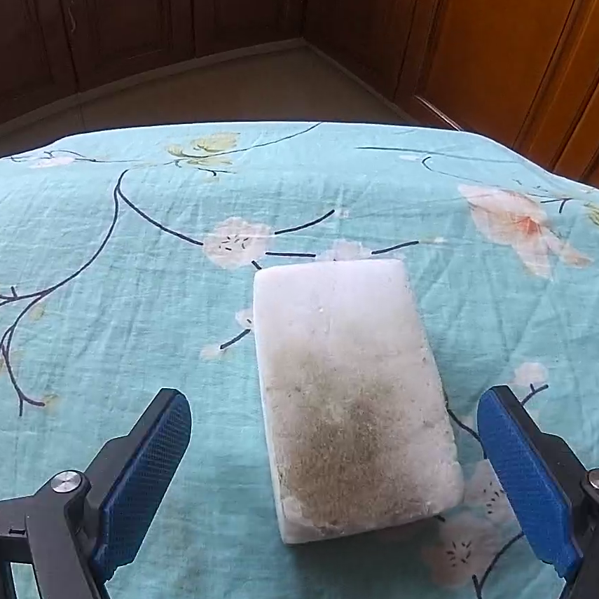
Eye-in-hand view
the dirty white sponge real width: 4.3 centimeters
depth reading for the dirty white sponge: 9.4 centimeters
